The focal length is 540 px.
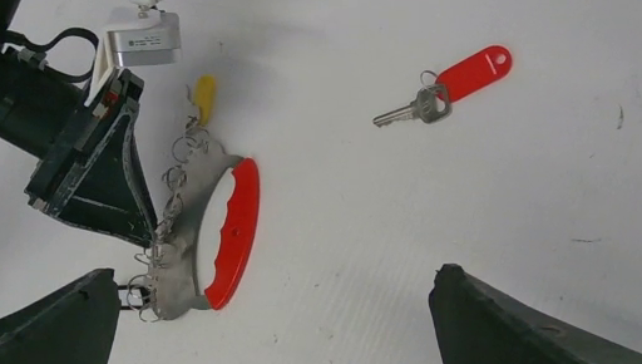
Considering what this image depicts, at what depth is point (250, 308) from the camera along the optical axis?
0.39 metres

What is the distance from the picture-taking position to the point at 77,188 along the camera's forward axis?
360 millimetres

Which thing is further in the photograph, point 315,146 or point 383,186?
point 315,146

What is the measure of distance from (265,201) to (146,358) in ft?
0.53

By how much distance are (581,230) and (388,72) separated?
0.544 feet

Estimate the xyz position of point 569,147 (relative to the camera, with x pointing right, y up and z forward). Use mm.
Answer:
(137, 19, 312)

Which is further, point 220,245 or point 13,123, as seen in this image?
point 220,245

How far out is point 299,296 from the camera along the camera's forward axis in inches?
14.49

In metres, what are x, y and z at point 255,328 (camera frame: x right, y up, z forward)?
(-0.047, -0.104, 0.377)

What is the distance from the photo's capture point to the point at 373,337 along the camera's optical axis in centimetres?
33.3

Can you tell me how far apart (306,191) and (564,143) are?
168 mm

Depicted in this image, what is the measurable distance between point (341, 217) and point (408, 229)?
4.9 centimetres

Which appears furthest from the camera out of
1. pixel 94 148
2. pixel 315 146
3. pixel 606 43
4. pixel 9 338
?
pixel 315 146

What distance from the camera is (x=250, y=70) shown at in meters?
0.46

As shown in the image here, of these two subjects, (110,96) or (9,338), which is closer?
(9,338)

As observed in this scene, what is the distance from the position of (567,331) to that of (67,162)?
1.062 ft

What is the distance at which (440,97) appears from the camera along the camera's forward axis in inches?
14.11

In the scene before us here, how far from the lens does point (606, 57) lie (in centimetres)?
31.9

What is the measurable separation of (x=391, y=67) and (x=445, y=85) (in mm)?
47

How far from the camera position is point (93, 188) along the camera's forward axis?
369 millimetres

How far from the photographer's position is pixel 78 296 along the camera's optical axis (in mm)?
114

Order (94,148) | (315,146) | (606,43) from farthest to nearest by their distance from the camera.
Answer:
(315,146) > (94,148) > (606,43)

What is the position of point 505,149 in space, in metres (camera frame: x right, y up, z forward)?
(0.108, 0.018, 0.330)
